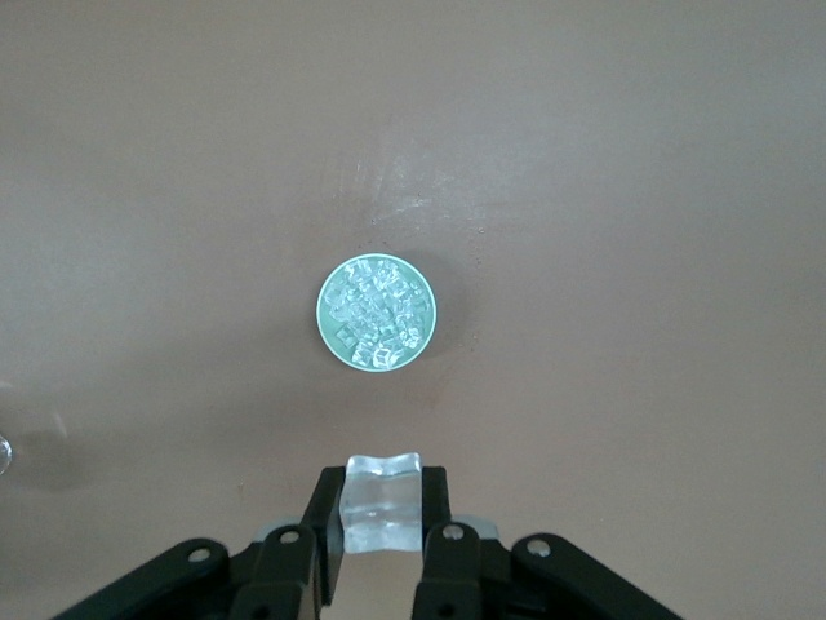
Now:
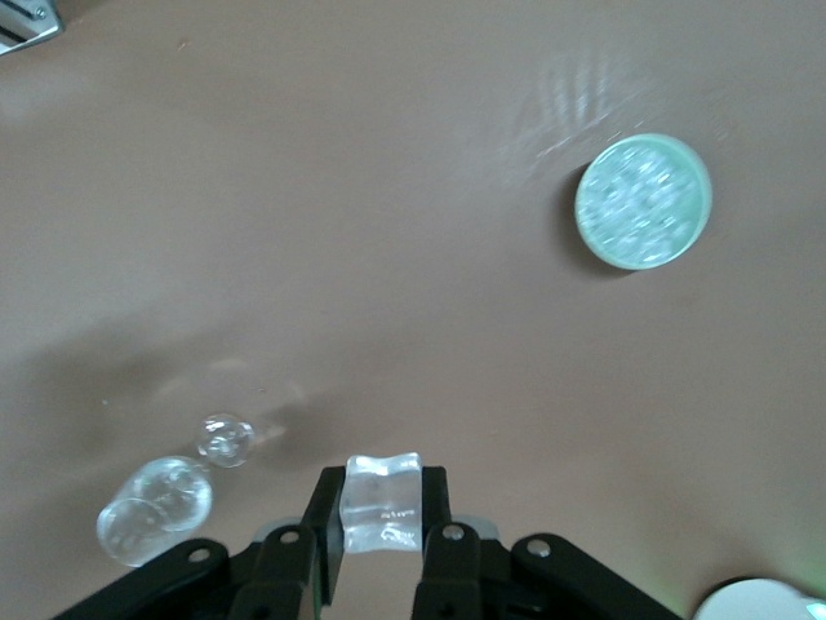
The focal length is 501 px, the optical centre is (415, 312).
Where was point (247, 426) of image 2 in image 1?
[5, 444]
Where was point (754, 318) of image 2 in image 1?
[487, 428]
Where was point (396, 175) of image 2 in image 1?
[176, 240]
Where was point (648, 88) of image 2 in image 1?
[416, 206]
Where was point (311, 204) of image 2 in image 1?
[93, 251]
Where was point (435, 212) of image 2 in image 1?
[207, 280]
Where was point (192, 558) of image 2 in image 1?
on the gripper
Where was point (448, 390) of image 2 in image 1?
[200, 443]
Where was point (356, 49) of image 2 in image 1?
[153, 118]
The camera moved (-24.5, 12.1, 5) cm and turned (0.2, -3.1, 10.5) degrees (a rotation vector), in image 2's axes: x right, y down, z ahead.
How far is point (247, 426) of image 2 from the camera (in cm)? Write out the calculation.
In image 1: (5, 444)
Lens distortion: small
Without the rotation = (5, 444) rotated by (-0.2, 3.1, -10.5) degrees = (77, 508)
Parallax in x = 77 - 247 = -170 px
Pixels from centre = 77 - 415 = -338 px
Depth = (focal length * move right - pixels from centre * move ahead) / parallax = (501 * (-24.5) - (-338) * 5) / (-170) = (-12274.5 - (-1690)) / (-170) = -10584.5 / (-170) = 62.3 cm
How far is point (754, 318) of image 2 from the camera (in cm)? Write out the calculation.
In image 1: (487, 428)
Lens distortion: small
Without the rotation = (487, 428) rotated by (-0.2, 3.1, -10.5) degrees = (535, 413)
Parallax in x = 535 - 754 = -219 px
Pixels from centre = 535 - 415 = 120 px
Depth = (focal length * move right - pixels from centre * move ahead) / parallax = (501 * (-24.5) - 120 * 5) / (-219) = (-12274.5 - 600) / (-219) = -12874.5 / (-219) = 58.8 cm
